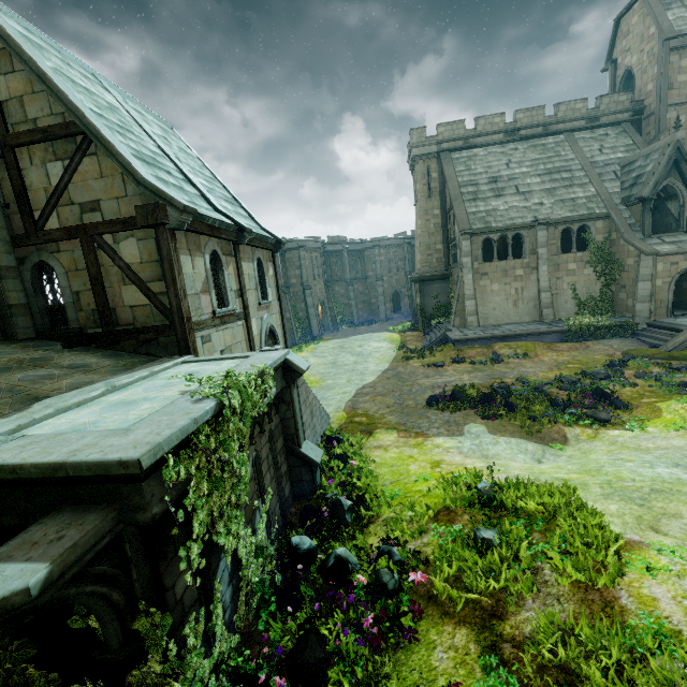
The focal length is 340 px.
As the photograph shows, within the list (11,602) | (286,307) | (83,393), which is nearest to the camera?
(11,602)

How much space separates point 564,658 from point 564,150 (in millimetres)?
31990

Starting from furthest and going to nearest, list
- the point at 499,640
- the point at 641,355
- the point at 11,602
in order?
the point at 641,355 → the point at 499,640 → the point at 11,602

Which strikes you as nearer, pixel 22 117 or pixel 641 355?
pixel 22 117

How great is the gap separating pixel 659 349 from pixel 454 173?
1797 cm

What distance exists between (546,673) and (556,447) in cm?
757

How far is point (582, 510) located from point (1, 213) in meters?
14.7

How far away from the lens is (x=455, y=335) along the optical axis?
22.3 metres

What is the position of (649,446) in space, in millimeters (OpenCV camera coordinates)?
(7904, 2644, 8859)

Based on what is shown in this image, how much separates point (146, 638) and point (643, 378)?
17.8m

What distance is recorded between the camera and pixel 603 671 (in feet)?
12.1

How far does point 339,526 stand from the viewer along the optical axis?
728 cm

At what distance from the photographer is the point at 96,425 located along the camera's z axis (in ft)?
15.5

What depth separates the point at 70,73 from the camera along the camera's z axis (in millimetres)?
9852

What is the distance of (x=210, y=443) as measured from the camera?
182 inches

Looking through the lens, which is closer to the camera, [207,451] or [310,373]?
[207,451]

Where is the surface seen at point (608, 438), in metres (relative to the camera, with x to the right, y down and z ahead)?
(7.61, 2.73, 9.88)

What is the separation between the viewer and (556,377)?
15570mm

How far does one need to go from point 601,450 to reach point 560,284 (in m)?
17.5

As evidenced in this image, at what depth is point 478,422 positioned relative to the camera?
39.2 feet

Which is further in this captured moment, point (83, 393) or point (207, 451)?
point (83, 393)

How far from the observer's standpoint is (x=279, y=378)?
26.9 ft

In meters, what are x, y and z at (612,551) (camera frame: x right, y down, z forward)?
(3.67, 2.83, 4.69)
